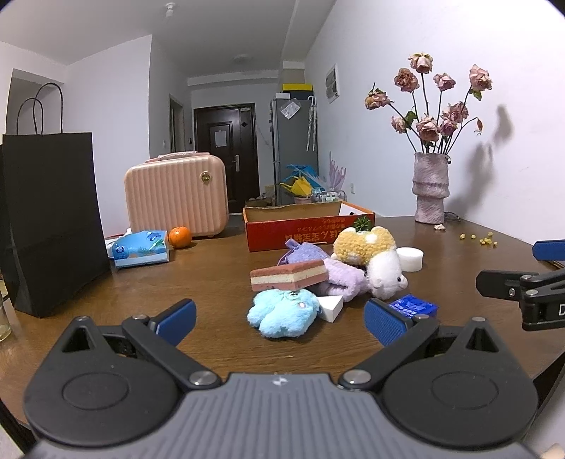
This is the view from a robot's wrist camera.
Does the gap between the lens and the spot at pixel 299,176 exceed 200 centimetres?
yes
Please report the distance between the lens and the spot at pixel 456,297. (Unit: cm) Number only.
34.4
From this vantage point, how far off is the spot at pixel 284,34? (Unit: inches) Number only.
104.8
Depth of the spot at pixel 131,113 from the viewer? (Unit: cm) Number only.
238.4
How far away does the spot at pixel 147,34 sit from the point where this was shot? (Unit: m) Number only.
2.114
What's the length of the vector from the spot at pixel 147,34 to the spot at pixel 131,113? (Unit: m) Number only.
1.026
